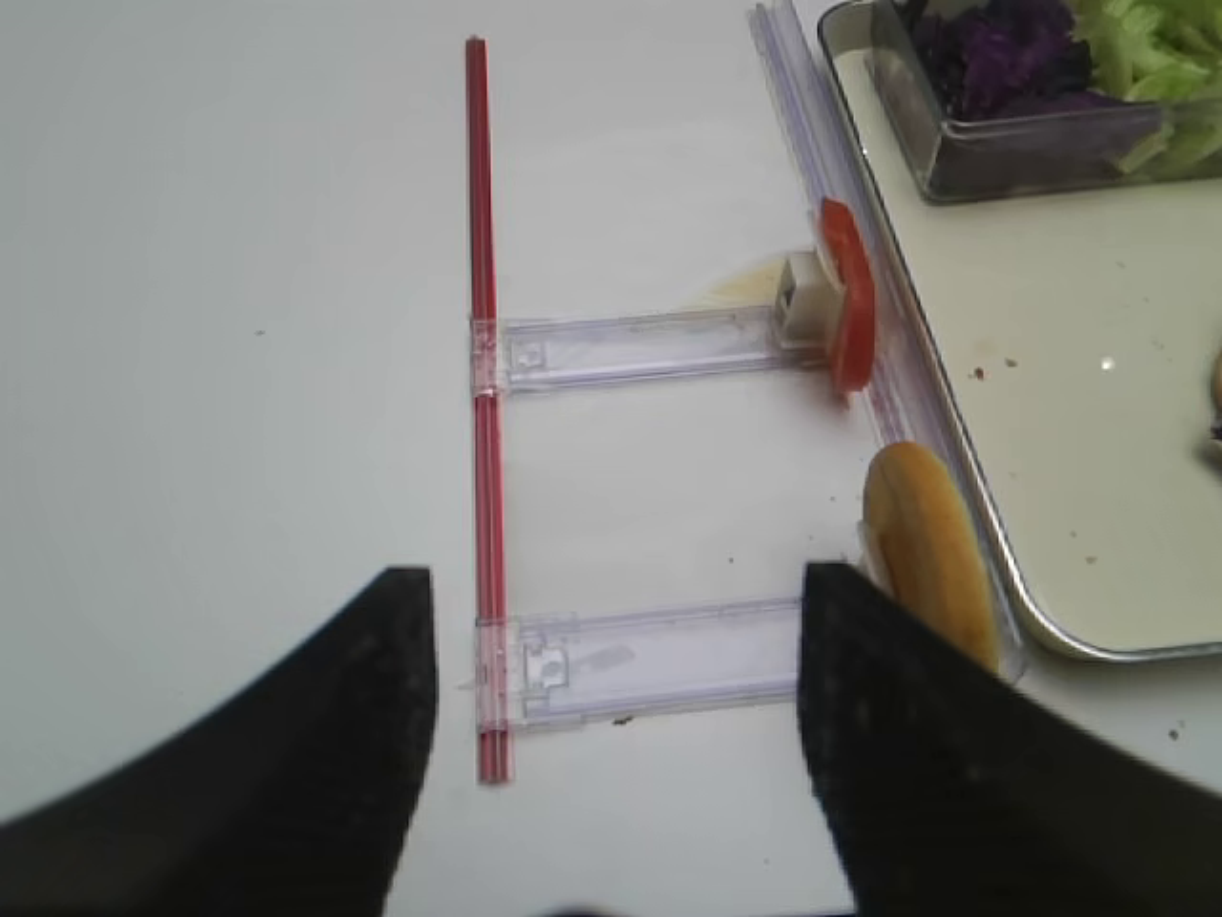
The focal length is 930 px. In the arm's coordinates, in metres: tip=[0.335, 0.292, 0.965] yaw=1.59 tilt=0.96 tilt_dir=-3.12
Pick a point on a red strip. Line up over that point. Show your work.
Red strip: at (489, 495)
Where the gripper would land: (622, 871)
Gap right in the image ≈ -0.049 m
Gap up in the image ≈ 0.134 m
Image right, in the arm's axes = (cos(yaw), sin(yaw)) = (cos(1.59), sin(1.59)) = (-0.019, 1.000)
Image up, in the arm's axes = (-sin(yaw), cos(yaw)) = (-1.000, -0.019)
Move = gap right × image right + gap up × image up = -0.049 × (-0.019, 1.000) + 0.134 × (-1.000, -0.019) = (-0.133, -0.052) m
Goal = tip + move = (0.335, 0.292) + (-0.133, -0.052) = (0.202, 0.240) m
Distance to move = √((-0.133)² + (-0.052)²) = 0.143 m
Lined up to begin with (within 0.02 m)? 0.143 ≥ 0.02, so no
